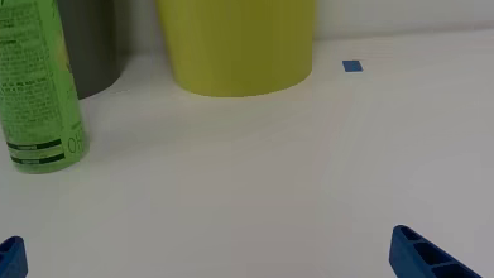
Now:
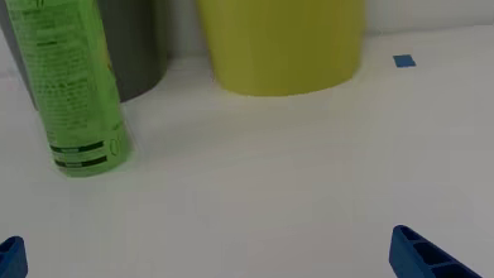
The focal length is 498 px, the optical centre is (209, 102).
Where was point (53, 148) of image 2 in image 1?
[10, 145]
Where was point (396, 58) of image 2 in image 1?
[344, 63]
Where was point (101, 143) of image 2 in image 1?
[59, 141]
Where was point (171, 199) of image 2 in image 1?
[127, 196]
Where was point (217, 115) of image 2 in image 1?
[174, 115]
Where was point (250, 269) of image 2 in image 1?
[201, 263]
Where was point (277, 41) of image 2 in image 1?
[233, 44]
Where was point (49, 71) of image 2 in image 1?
[8, 69]
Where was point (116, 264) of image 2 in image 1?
[72, 259]
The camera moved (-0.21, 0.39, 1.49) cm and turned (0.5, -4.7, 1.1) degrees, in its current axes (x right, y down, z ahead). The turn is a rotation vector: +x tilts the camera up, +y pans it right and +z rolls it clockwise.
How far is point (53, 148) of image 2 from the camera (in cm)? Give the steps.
Match in image 1: (10, 145)
Lens distortion: small
With the camera's turn undone = (10, 145) rotated by (-0.5, 4.7, -1.1) degrees = (57, 151)
Disparity in x = 57 - 53 = 4 px, too small to triangulate
Depth by eye ~ 39.0 cm
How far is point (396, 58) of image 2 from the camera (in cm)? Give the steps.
Match in image 1: (344, 63)
Lens distortion: small
With the camera's turn undone = (344, 63) rotated by (-0.5, 4.7, -1.1) degrees = (388, 63)
Disparity in x = 388 - 396 = -8 px, too small to triangulate
Depth by eye ~ 53.7 cm
